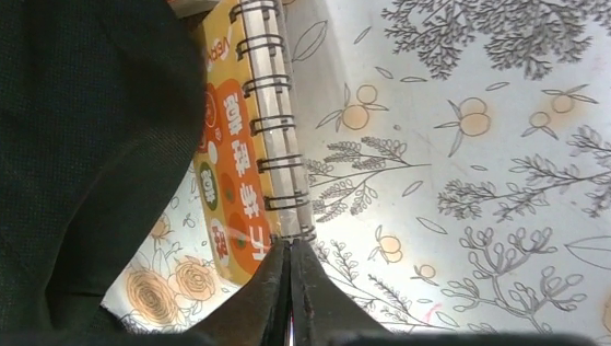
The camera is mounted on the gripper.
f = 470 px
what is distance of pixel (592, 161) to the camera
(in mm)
173
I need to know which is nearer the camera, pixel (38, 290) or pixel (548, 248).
pixel (38, 290)
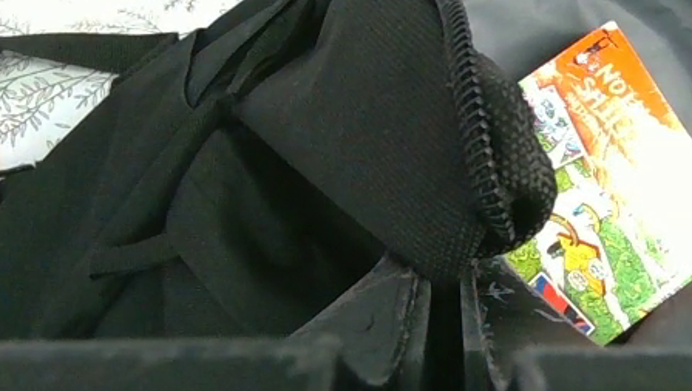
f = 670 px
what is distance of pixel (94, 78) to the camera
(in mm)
385
